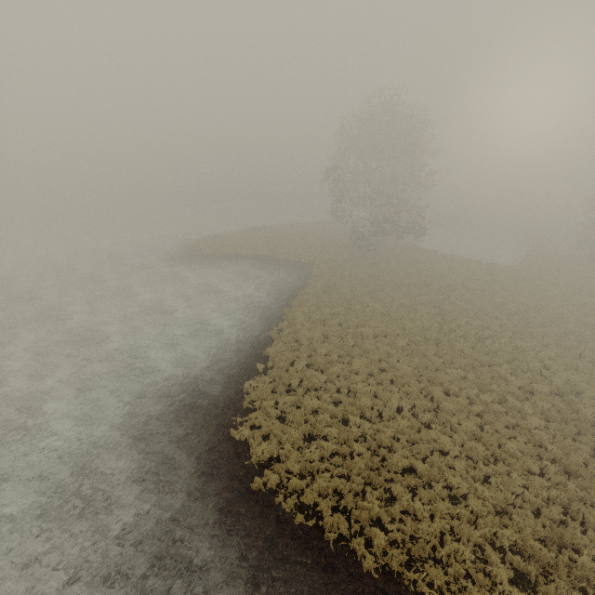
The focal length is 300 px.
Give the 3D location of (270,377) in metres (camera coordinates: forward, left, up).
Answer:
(15.71, 1.45, -4.25)

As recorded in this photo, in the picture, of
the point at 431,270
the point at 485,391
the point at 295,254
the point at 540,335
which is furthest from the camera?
the point at 295,254

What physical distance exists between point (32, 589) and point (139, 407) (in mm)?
6489

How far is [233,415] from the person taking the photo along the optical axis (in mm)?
13609

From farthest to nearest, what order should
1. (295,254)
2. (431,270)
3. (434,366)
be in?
(295,254) → (431,270) → (434,366)

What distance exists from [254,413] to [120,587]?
6.47m

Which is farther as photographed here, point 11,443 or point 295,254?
point 295,254

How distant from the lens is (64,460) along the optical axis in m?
11.4

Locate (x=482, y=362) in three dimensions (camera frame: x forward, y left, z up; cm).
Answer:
(1784, -1107, -388)

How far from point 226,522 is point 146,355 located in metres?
11.2

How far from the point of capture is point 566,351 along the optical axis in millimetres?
18984

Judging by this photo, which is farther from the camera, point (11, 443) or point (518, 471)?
point (11, 443)

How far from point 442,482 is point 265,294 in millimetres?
18875

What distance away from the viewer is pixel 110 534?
364 inches

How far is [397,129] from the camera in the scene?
109ft

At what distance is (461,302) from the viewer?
24781mm

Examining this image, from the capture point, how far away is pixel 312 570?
8.52 m

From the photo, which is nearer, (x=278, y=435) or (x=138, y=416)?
(x=278, y=435)
